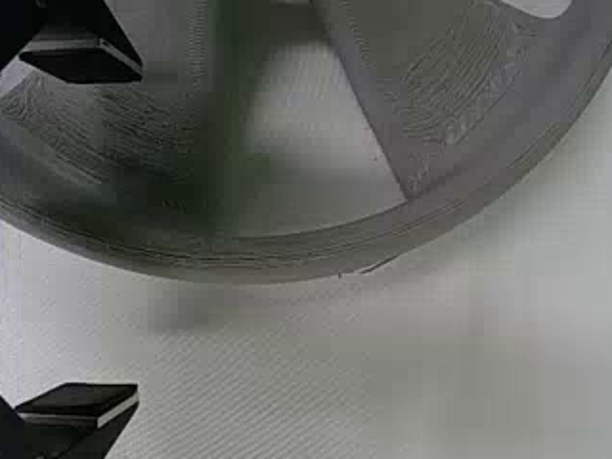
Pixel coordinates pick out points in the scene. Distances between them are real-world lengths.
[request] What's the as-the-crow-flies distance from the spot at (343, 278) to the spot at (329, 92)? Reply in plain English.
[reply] roughly 0.079 m
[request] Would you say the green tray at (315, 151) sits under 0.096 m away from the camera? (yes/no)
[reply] I don't see any green tray in this image.
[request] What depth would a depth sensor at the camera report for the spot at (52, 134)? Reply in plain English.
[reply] 0.157 m or so.
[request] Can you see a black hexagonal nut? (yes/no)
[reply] no
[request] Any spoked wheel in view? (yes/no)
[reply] yes
